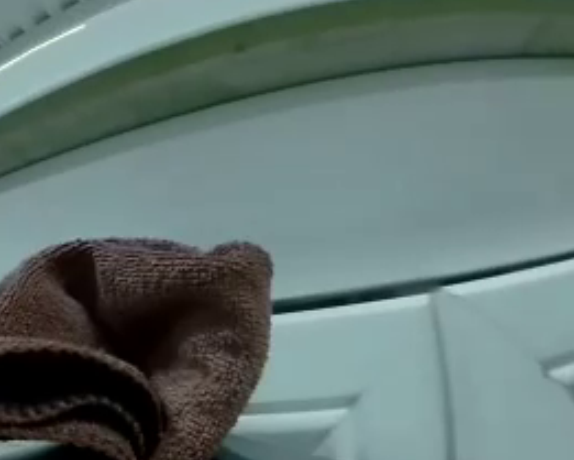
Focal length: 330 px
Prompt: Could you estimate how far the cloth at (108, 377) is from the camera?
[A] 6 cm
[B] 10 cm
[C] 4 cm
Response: A

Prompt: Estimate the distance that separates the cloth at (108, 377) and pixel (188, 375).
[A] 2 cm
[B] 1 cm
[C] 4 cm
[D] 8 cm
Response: A

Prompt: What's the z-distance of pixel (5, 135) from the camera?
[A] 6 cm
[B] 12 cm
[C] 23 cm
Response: B

